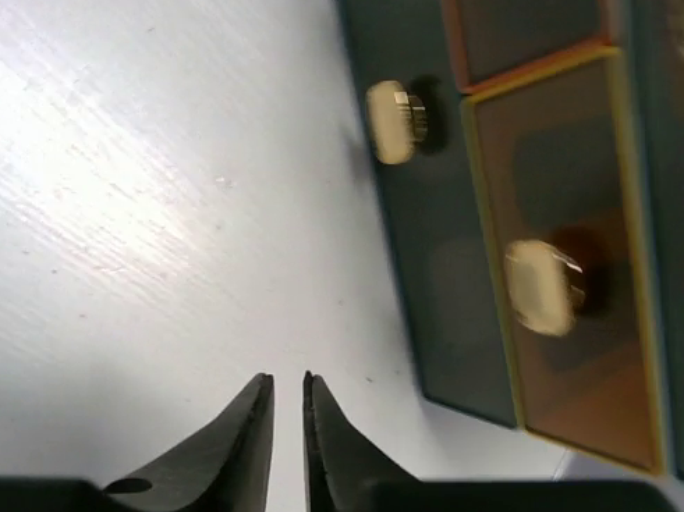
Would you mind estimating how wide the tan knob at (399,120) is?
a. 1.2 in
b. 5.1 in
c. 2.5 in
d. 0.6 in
a
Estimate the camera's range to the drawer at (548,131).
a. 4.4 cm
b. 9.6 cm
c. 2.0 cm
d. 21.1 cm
d
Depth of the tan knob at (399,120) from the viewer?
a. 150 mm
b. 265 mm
b
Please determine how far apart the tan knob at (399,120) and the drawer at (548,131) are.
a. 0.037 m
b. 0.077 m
b
